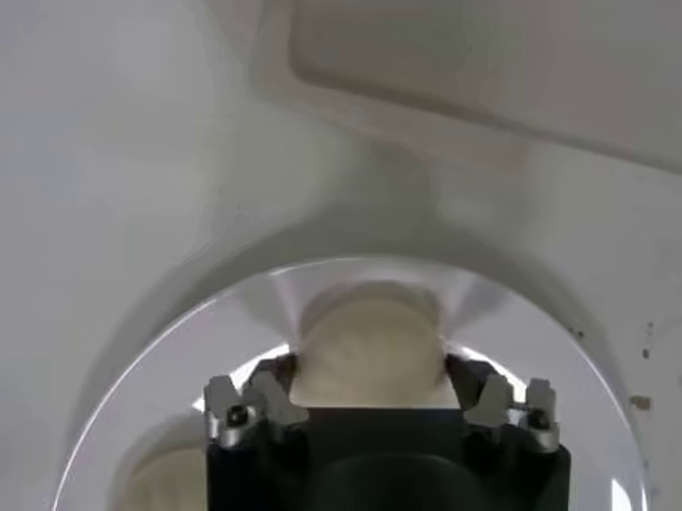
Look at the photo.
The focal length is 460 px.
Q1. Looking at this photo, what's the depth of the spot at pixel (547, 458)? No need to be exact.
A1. 14 centimeters

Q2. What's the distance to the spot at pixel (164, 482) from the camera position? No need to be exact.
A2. 23 centimeters

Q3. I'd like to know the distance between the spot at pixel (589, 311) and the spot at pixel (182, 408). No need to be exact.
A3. 23 centimeters

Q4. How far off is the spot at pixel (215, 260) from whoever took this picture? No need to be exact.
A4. 25 centimeters

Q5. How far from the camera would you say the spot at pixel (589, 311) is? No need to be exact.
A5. 26 centimeters

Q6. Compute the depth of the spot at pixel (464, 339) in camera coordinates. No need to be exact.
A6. 25 centimeters

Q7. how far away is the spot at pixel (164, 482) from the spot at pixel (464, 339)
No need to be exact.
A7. 17 centimeters

